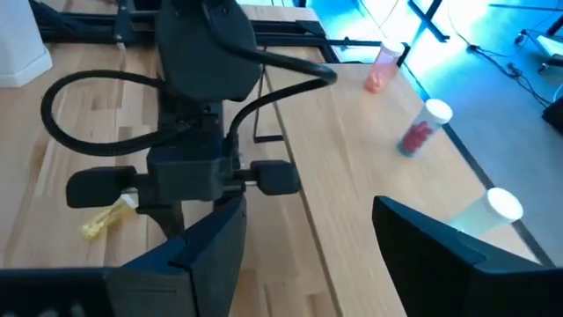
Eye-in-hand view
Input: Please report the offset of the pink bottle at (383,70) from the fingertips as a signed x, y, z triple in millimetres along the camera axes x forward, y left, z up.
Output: [238, -106, 126]
